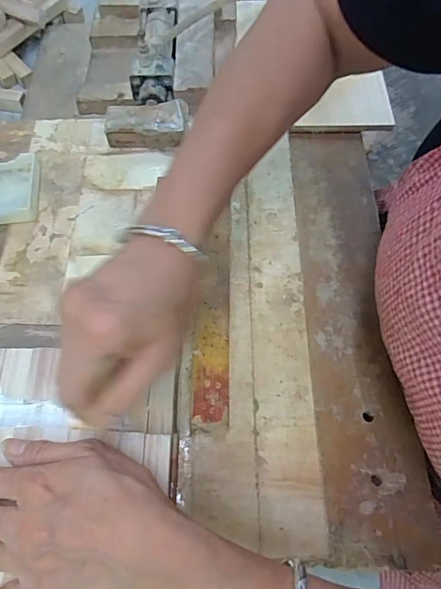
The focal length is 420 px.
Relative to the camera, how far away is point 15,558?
219 millimetres

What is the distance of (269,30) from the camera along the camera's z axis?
277 millimetres

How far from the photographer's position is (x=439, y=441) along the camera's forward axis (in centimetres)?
23.9

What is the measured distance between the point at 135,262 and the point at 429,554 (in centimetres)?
29.3

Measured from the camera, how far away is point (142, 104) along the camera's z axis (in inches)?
17.81

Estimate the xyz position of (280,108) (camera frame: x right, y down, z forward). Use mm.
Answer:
(36, -116, 279)

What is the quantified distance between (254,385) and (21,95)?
45.8 cm

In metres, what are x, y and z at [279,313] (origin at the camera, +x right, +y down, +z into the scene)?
(0.048, 0.019, 0.362)

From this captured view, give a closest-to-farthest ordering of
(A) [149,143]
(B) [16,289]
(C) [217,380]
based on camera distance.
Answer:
(C) [217,380], (B) [16,289], (A) [149,143]

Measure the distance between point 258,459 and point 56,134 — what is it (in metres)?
0.386

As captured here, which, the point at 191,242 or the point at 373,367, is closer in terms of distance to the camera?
the point at 191,242

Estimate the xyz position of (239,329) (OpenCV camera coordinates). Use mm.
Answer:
(14, 32, 354)

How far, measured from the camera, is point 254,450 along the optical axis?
30.9 centimetres

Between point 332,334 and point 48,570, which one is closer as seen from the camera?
point 48,570

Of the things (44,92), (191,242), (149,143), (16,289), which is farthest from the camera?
(44,92)

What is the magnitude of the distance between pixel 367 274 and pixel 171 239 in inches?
9.56

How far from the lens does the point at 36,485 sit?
0.226 m

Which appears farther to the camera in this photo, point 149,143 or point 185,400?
point 149,143

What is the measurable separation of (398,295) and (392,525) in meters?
0.181

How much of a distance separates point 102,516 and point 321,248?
311mm

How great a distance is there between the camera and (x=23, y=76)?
54.4 centimetres

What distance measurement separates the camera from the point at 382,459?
334 millimetres

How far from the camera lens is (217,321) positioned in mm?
337
